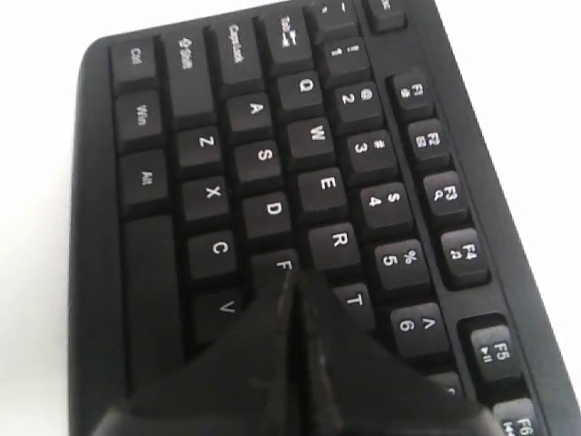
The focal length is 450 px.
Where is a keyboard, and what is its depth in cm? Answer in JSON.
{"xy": [291, 135], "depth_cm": 15.2}
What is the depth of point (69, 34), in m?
0.195
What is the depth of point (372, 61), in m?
0.163
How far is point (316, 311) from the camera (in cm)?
9.1
